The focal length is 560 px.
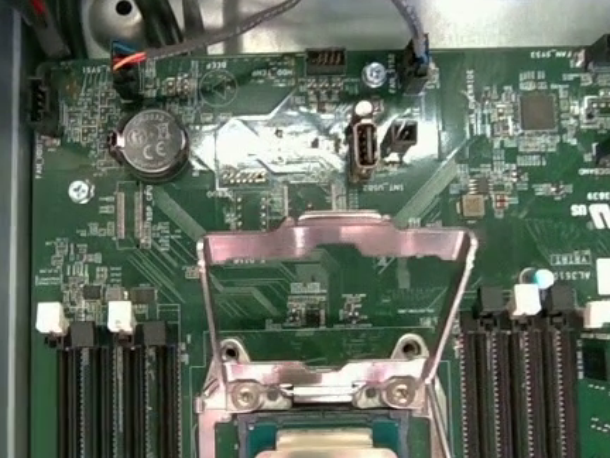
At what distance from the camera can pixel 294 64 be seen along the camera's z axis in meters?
0.19

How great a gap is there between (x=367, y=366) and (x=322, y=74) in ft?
0.31

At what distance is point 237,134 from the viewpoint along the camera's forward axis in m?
0.18

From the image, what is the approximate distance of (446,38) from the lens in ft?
0.67

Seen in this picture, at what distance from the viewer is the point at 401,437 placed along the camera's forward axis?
0.16m

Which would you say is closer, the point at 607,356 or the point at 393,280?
the point at 607,356

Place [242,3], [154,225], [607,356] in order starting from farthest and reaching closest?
[242,3] > [154,225] > [607,356]

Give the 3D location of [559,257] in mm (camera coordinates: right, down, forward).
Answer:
(80, 9, 180)

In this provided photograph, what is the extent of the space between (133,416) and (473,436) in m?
0.10

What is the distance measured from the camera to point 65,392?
16.1 cm

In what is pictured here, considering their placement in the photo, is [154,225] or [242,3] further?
[242,3]

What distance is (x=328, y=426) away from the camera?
16.2 centimetres

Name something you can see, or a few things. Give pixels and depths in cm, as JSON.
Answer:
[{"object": "cpu cover", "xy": [336, 235], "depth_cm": 12.1}]

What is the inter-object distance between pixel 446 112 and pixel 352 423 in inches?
4.02

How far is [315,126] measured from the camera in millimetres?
183

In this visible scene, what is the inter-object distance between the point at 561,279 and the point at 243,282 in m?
0.10

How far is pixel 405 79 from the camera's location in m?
0.18

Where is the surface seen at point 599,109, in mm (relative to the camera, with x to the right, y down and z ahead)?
(94, -38, 188)
